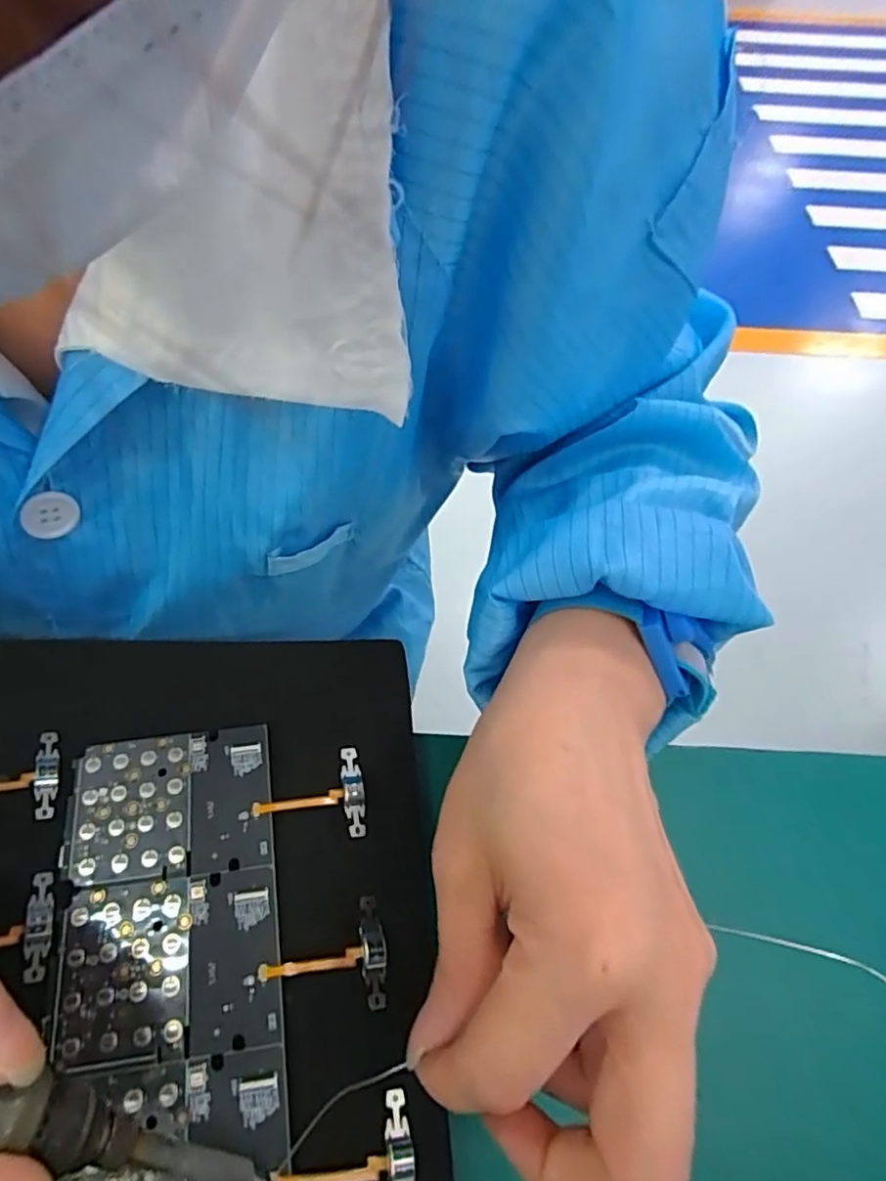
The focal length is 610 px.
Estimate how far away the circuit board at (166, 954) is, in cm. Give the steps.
Edge pixels: (57, 989), (281, 989)
Physical size ≈ 7.9 cm
Size in the image = 281 - 57 = 224 px
Distance from the camera = focal length * physical size / size in the image = 610 * 7.9 / 224 = 21.5 cm
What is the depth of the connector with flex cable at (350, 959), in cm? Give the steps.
Edge pixels: (259, 967), (388, 966)
Physical size ≈ 4.7 cm
Size in the image = sqrt((388 - 259)^2 + (967 - 966)^2) = 129 px
Distance from the camera = focal length * physical size / size in the image = 610 * 4.7 / 129 = 22.2 cm
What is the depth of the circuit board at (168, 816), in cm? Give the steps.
Edge pixels: (70, 816), (271, 796)
Physical size ≈ 8.1 cm
Size in the image = sqrt((271 - 70)^2 + (816 - 796)^2) = 202 px
Distance from the camera = focal length * physical size / size in the image = 610 * 8.1 / 202 = 24.5 cm
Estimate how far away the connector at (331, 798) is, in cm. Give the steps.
Edge pixels: (250, 809), (366, 808)
Physical size ≈ 4.7 cm
Size in the image = sqrt((366 - 250)^2 + (809 - 808)^2) = 116 px
Distance from the camera = focal length * physical size / size in the image = 610 * 4.7 / 116 = 24.7 cm
